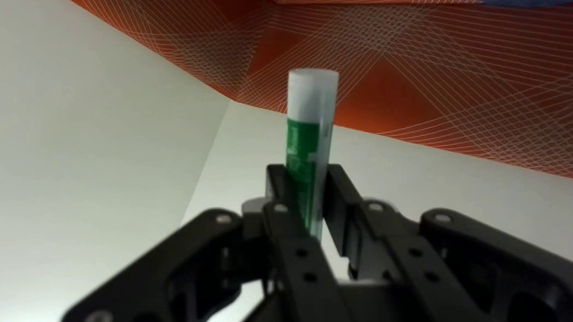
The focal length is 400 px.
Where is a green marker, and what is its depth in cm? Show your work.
Position in the image: (305, 145)
Endpoints: (285, 151), (328, 155)
Apparent size = √((328 - 285)² + (155 - 151)²) = 43 px
Physical size ≈ 1.6 cm
Distance = focal length × physical size / apparent size = 400 × 1.6 / 43 = 14.9 cm
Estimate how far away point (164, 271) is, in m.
0.096
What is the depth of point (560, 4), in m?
0.788
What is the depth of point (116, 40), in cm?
118.3
